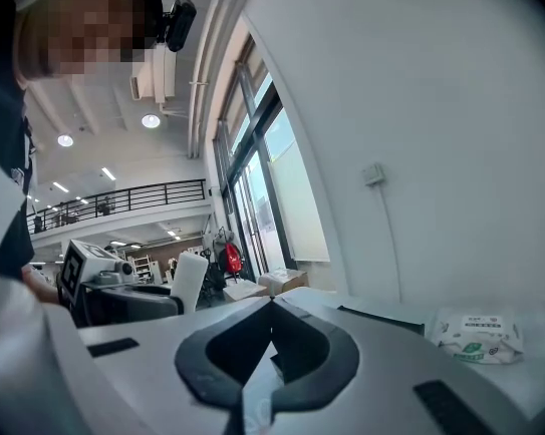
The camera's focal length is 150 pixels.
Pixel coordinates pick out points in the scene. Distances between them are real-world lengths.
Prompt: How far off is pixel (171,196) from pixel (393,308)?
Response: 5593 mm

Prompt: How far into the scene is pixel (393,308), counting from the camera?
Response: 433 mm

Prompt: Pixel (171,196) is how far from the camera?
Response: 4429 mm

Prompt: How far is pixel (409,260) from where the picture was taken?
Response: 475 mm

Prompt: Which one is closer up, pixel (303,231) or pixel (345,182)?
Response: Pixel (345,182)

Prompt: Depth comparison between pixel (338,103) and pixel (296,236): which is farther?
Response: Pixel (296,236)

